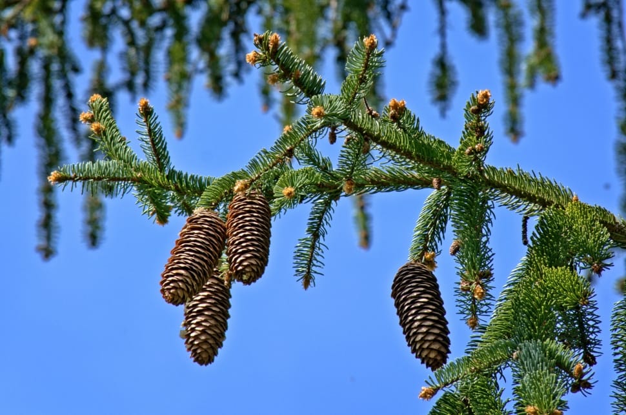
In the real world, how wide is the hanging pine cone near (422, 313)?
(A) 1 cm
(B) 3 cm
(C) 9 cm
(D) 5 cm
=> D
